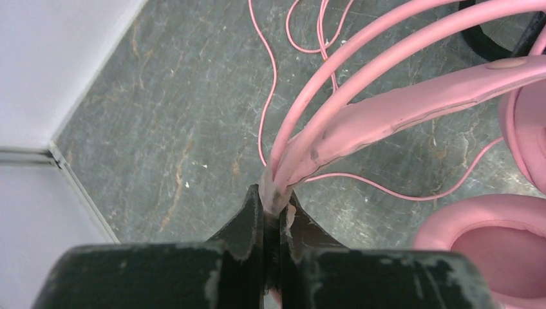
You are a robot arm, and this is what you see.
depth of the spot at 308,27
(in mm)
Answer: 412 mm from the camera.
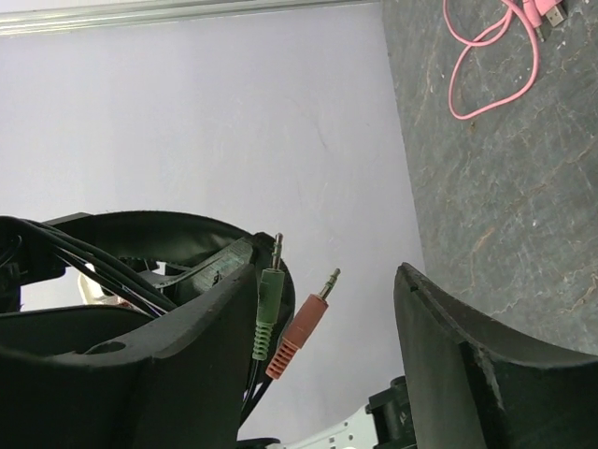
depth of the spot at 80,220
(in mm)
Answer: 250 mm from the camera.
